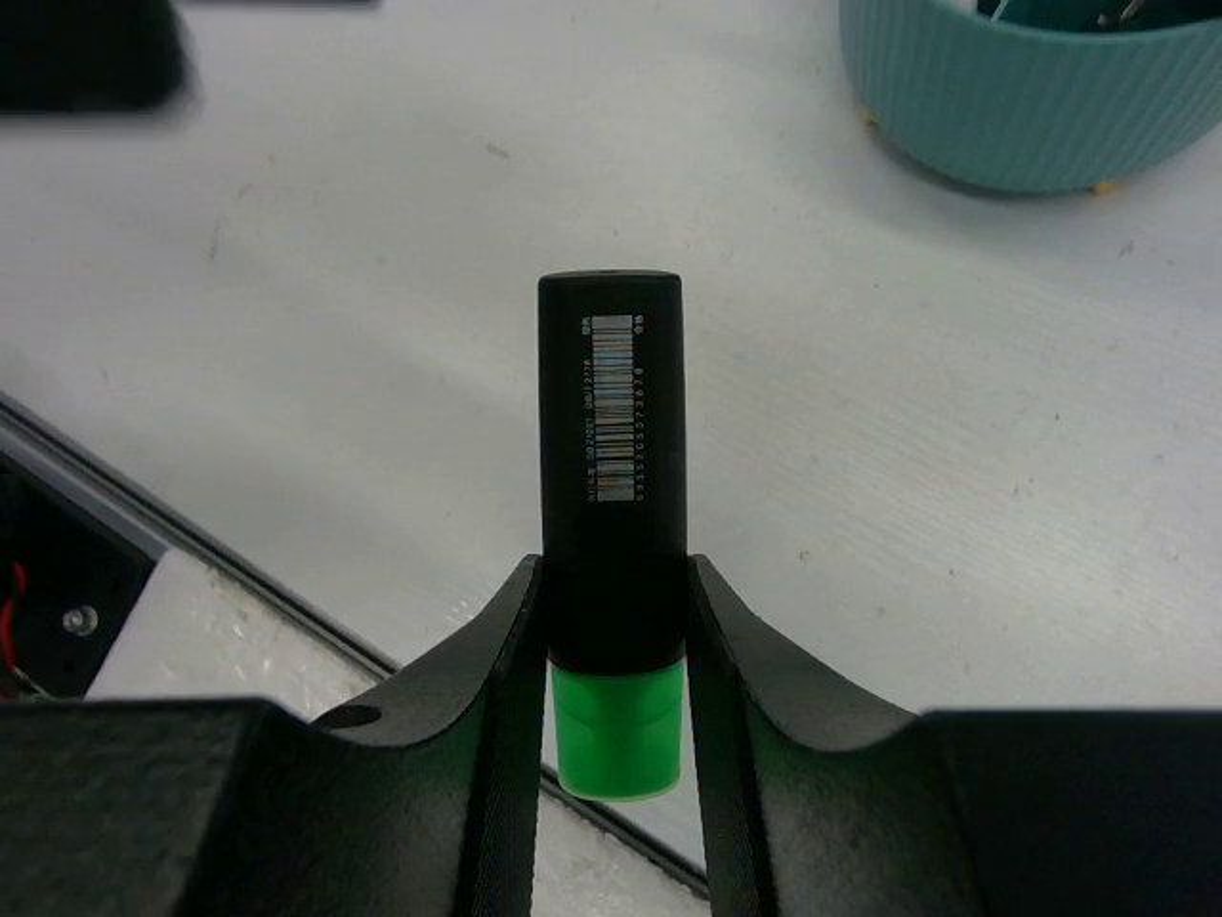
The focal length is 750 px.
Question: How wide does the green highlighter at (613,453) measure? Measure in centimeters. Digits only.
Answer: 2.5

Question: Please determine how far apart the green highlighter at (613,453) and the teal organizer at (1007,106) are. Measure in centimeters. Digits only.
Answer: 18.4

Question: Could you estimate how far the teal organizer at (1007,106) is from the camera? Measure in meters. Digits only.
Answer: 0.224

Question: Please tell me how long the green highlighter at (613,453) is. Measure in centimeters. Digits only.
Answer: 9.6

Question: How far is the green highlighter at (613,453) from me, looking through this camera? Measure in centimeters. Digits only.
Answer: 12.9

